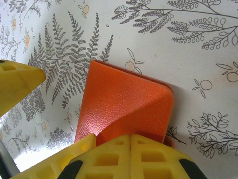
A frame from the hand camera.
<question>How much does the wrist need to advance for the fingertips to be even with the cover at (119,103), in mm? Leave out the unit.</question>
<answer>17</answer>
